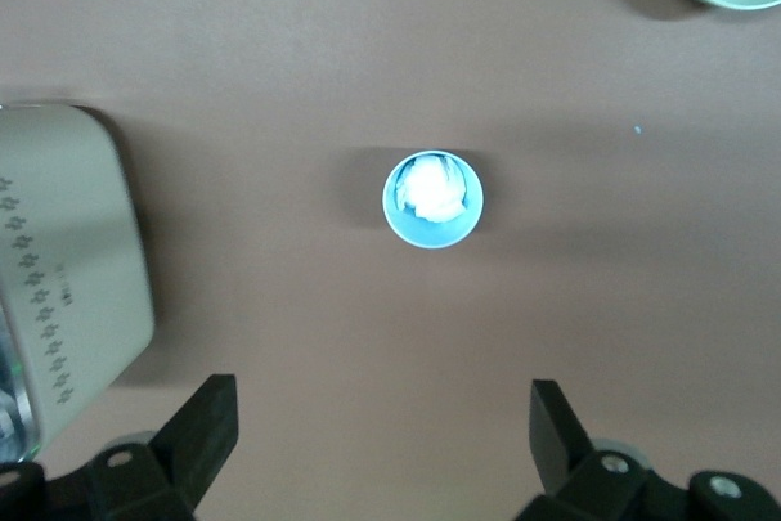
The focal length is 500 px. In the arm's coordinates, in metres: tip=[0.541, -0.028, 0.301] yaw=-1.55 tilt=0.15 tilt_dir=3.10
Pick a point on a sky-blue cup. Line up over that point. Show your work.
Sky-blue cup: at (425, 234)
Going straight down, the gripper lands at: (406, 219)
Offset right in the image: about 0.015 m
Offset up in the image: about -0.011 m
Image right, in the arm's axes = (cos(yaw), sin(yaw)) = (cos(-1.55), sin(-1.55)) = (0.021, -1.000)
Image up, in the arm's axes = (-sin(yaw), cos(yaw)) = (1.000, 0.021)
Move = offset right * image right + offset up * image up = 0.015 * (0.021, -1.000) + (-0.011) * (1.000, 0.021) = (-0.011, -0.015) m
Target = tip + move = (0.541, -0.028) + (-0.011, -0.015) = (0.530, -0.043) m
Distance to move = sqrt((-0.011)^2 + (-0.015)^2) = 0.019 m
Lined up before moving (within 0.02 m)? 0.019 < 0.02, so yes
